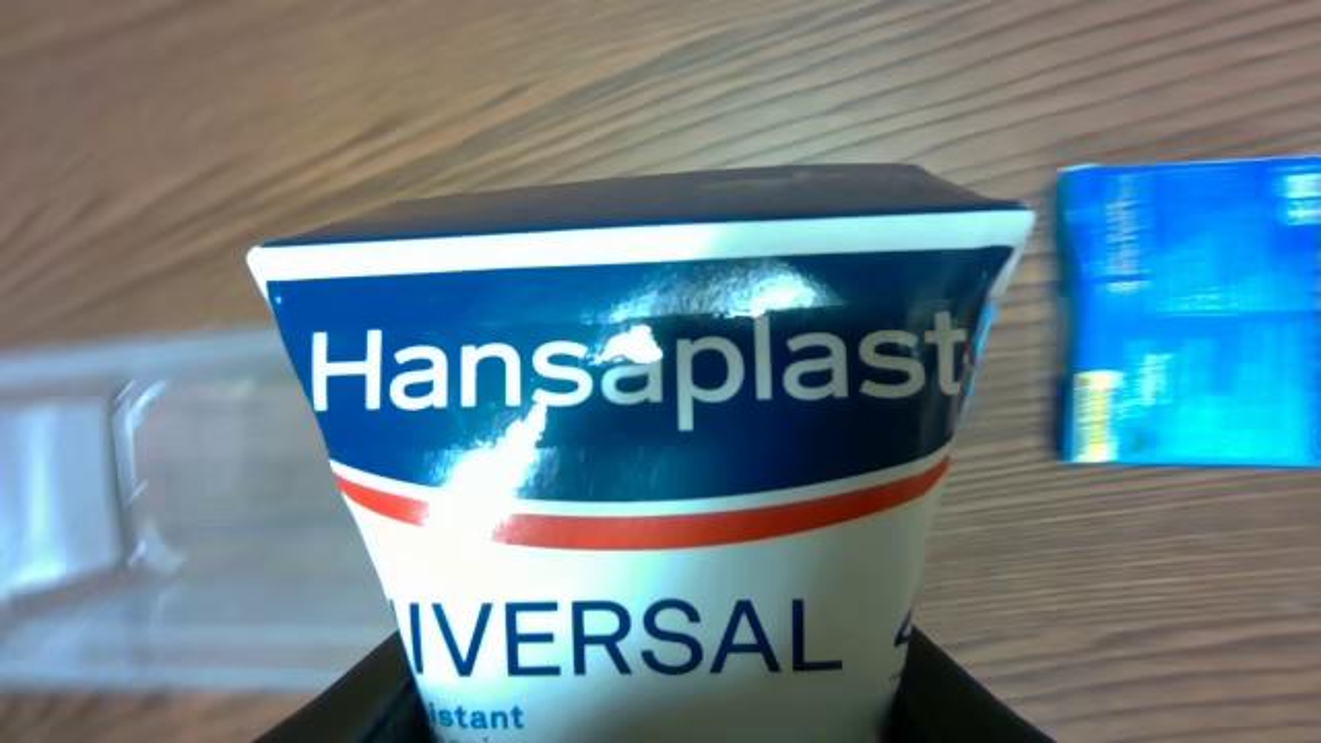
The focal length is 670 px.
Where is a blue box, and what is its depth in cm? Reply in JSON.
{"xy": [1189, 236], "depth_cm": 24.1}
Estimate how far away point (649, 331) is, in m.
0.058
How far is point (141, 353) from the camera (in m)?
0.373
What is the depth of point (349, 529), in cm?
34.9
